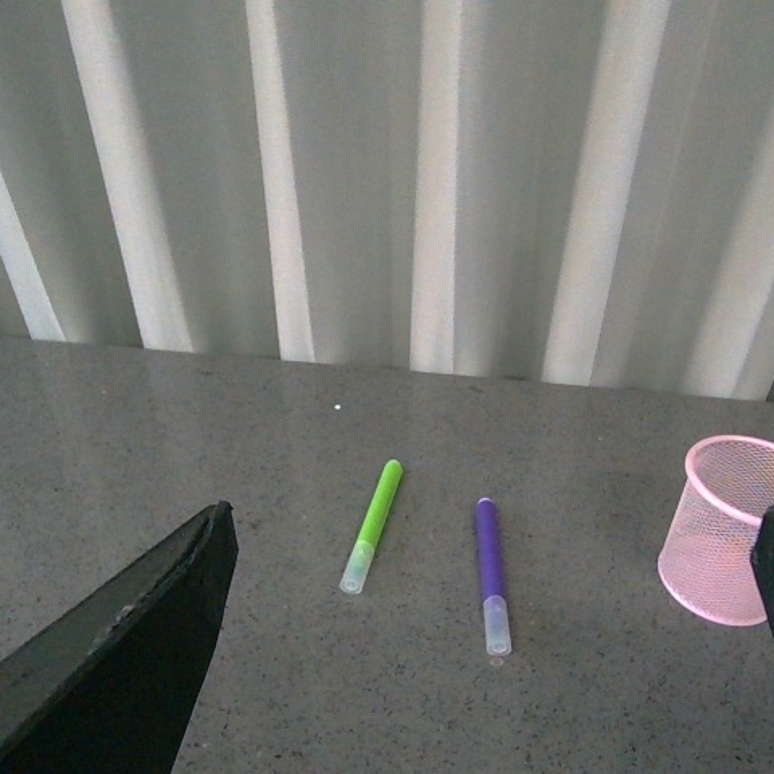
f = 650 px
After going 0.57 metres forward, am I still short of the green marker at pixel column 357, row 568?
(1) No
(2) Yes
(1) No
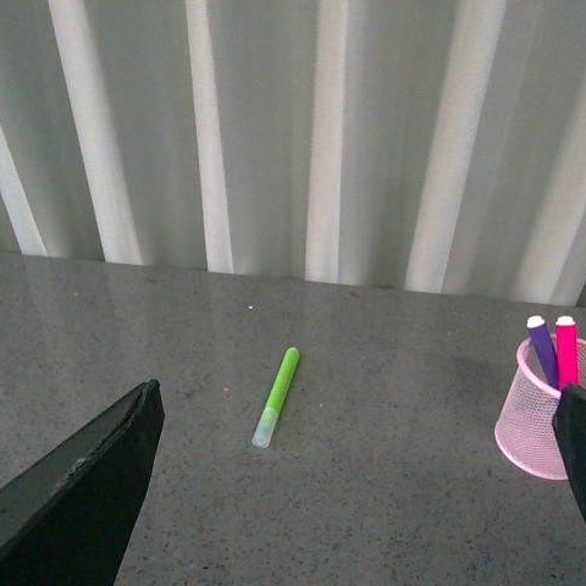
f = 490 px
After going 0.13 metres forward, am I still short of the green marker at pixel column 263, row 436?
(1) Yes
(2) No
(1) Yes
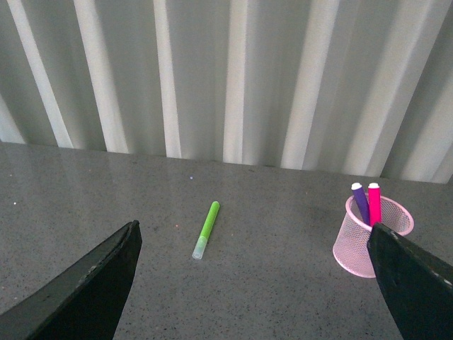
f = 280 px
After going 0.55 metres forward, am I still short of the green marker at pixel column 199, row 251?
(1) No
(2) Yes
(1) No
